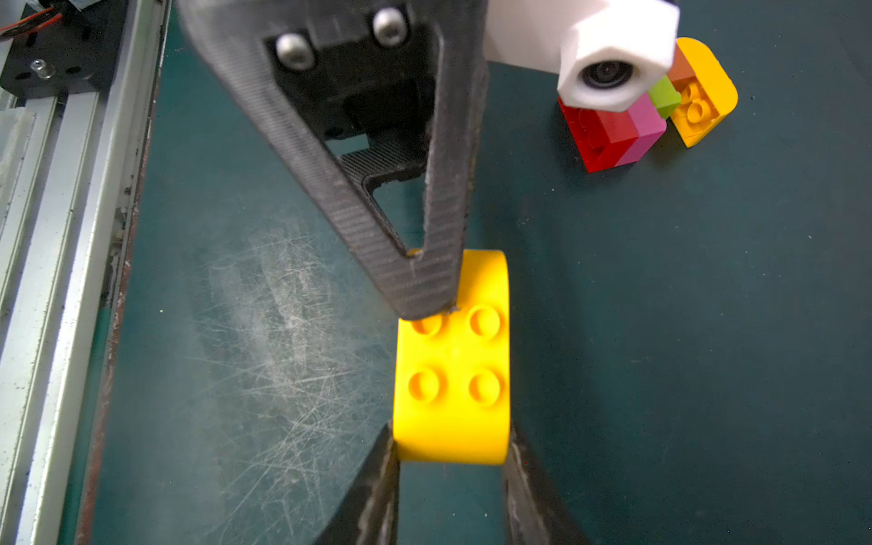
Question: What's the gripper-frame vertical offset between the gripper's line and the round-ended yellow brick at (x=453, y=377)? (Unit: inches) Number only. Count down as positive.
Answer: -0.9

